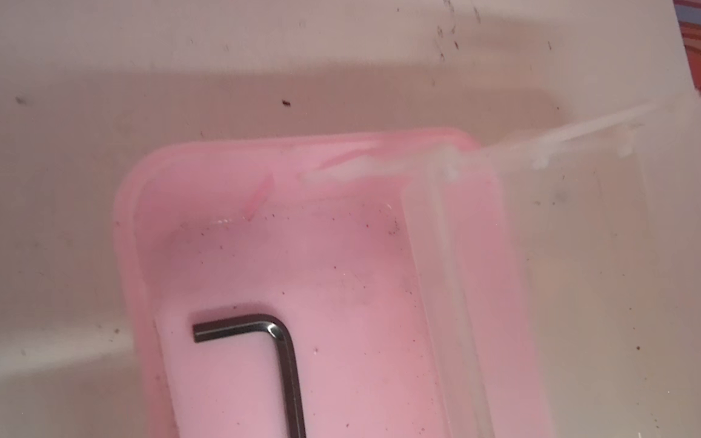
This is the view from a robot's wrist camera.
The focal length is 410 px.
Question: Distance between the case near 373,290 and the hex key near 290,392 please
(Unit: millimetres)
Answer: Straight line: 69mm.

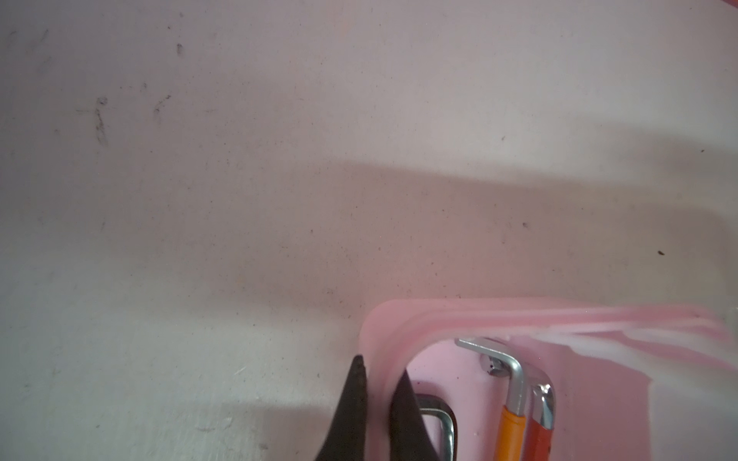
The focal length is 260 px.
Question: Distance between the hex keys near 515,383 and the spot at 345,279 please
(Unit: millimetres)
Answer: Straight line: 116mm.

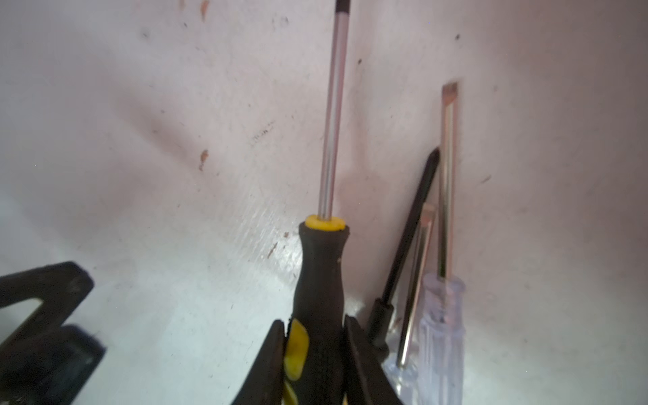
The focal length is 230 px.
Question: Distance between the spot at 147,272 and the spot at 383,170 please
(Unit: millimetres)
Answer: Straight line: 147mm.

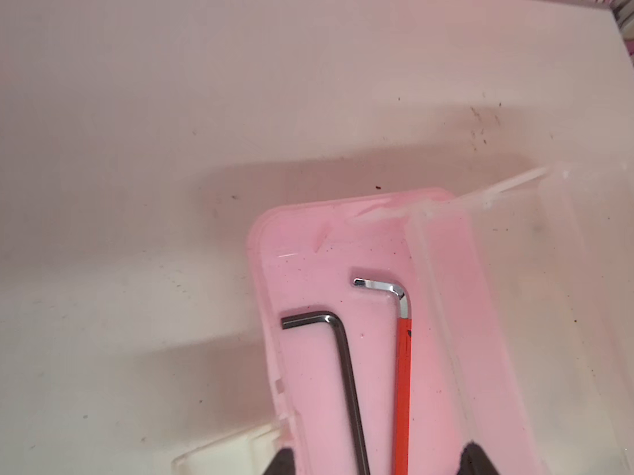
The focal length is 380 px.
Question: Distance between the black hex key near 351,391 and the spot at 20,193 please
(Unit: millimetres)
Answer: Straight line: 251mm.

